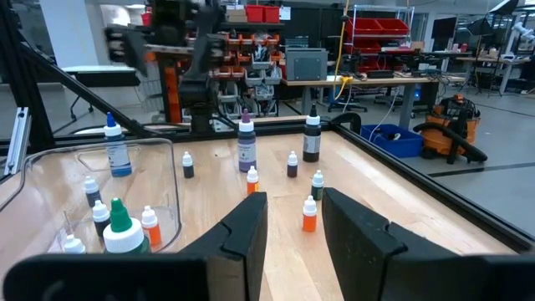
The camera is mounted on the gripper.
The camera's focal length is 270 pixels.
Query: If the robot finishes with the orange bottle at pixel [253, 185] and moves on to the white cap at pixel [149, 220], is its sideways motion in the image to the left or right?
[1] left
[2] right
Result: [1]
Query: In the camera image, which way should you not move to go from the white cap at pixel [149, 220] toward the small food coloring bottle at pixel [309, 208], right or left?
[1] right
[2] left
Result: [2]
